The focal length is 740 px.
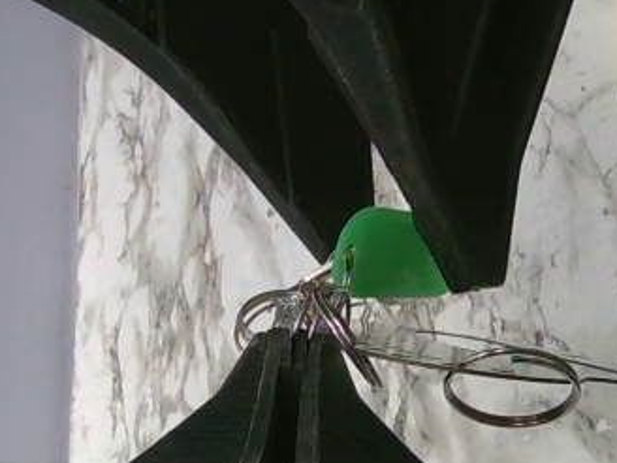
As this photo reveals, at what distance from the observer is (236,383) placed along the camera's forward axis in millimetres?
112

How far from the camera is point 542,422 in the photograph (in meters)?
0.39

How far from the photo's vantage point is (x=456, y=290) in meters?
0.16

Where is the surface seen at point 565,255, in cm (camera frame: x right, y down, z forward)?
(14.1, 1.3, 40.1)

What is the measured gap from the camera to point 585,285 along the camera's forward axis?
1.280ft

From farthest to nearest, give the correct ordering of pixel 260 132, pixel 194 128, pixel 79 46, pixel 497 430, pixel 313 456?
pixel 79 46 > pixel 194 128 > pixel 497 430 > pixel 260 132 > pixel 313 456

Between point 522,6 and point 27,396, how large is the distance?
676mm

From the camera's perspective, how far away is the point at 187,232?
25.16 inches

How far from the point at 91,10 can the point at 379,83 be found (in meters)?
0.07

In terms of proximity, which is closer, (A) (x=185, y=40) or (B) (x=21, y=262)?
(A) (x=185, y=40)

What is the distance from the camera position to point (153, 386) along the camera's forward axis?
64.2 cm

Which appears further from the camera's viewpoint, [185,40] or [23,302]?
[23,302]

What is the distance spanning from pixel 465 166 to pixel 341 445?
84 millimetres

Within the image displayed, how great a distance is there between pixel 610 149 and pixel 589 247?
0.05 metres

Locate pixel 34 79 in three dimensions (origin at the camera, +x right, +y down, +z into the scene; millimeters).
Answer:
(-287, -159, 788)

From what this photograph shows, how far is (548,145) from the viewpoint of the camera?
0.42 metres

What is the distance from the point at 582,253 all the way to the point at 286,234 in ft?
0.75

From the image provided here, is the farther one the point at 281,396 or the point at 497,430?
the point at 497,430

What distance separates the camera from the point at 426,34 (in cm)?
14.5

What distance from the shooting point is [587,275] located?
0.39 metres

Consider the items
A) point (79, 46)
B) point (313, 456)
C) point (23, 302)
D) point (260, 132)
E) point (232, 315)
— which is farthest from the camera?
point (79, 46)

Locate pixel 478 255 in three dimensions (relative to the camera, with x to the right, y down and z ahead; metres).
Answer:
(0.037, 0.005, 0.159)

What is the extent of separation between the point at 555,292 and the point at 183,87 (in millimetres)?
290
